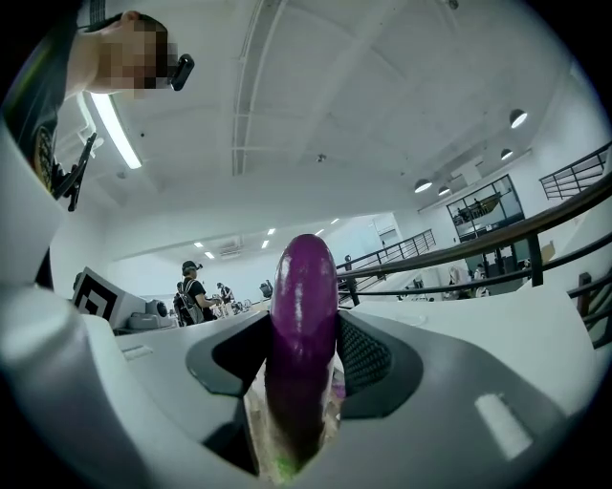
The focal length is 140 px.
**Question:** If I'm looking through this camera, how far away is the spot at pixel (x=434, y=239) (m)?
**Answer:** 5.851 metres

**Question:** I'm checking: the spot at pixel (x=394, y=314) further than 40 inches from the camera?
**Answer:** No

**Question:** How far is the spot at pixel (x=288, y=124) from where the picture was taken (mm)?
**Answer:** 2163 millimetres

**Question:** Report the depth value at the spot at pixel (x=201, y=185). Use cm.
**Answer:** 240.8 centimetres

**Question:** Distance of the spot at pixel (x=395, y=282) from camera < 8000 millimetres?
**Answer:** Yes

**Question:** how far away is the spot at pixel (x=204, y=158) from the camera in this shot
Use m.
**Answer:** 2.128 metres

